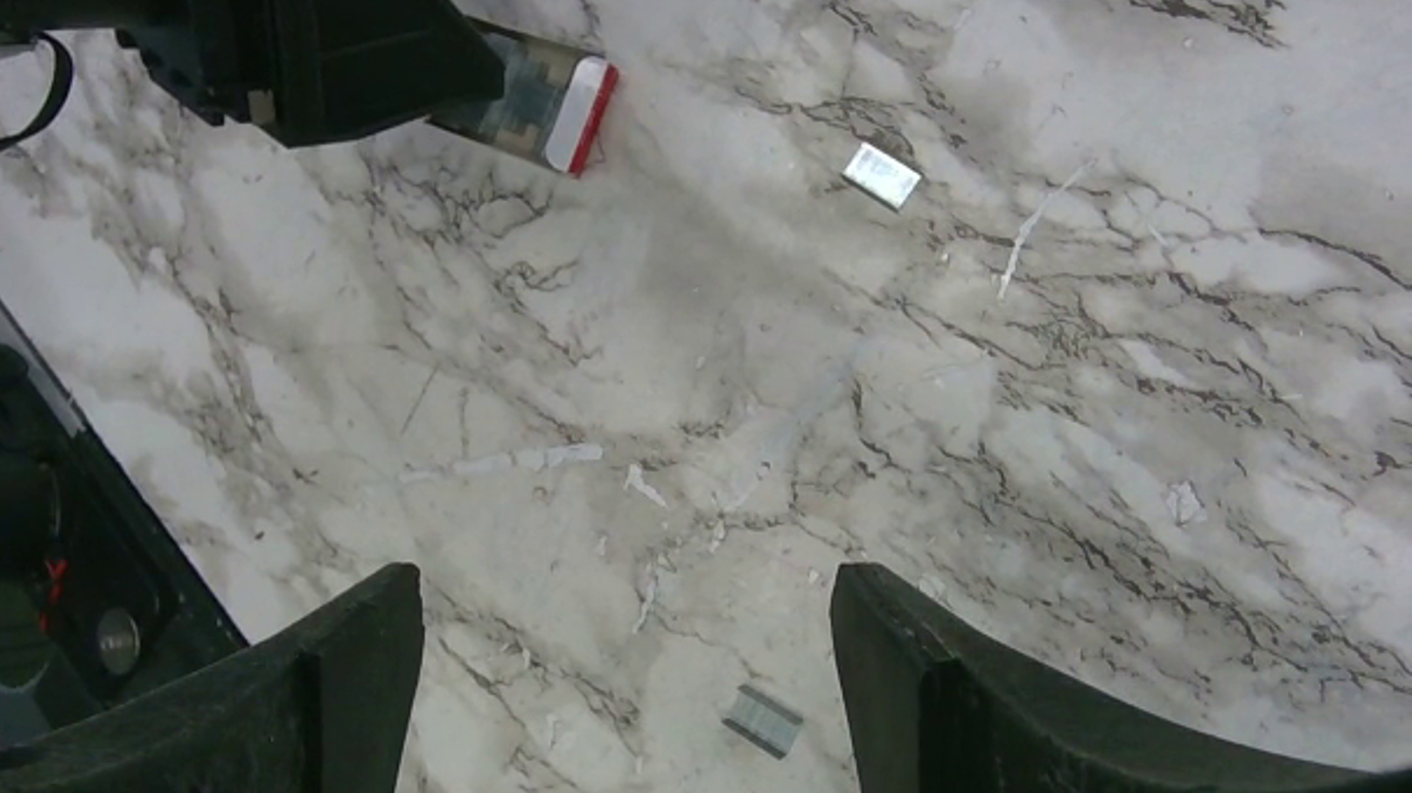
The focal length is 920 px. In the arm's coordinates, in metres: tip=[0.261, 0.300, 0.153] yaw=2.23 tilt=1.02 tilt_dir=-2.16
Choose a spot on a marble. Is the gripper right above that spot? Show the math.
Marble: pixel (652, 390)
Going straight down, the gripper lands at: (853, 552)
Error right in the image ≈ -0.066 m
Error up in the image ≈ 0.052 m
Image right, in the arm's axes = (cos(yaw), sin(yaw)) = (cos(2.23), sin(2.23)) = (-0.612, 0.790)
Image up, in the arm's axes = (-sin(yaw), cos(yaw)) = (-0.790, -0.612)
Move = error right × image right + error up × image up = -0.066 × (-0.612, 0.790) + 0.052 × (-0.790, -0.612) = (-0.001, -0.084) m
New position = tip + move = (0.261, 0.300) + (-0.001, -0.084) = (0.260, 0.216) m
Length of the move = √((-0.001)² + (-0.084)²) = 0.084 m
Lined up (within 0.02 m)? 0.084 ≥ 0.02, so no
